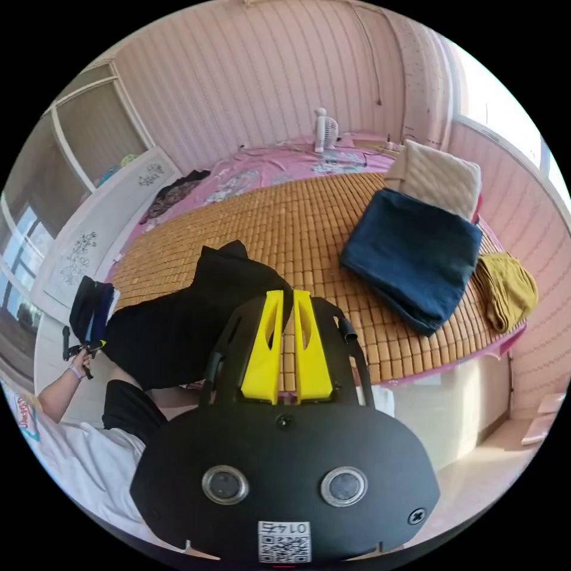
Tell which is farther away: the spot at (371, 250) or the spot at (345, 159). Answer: The spot at (345, 159), by depth.
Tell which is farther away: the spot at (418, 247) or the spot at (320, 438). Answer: The spot at (418, 247), by depth.
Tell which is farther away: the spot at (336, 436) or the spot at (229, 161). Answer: The spot at (229, 161), by depth.
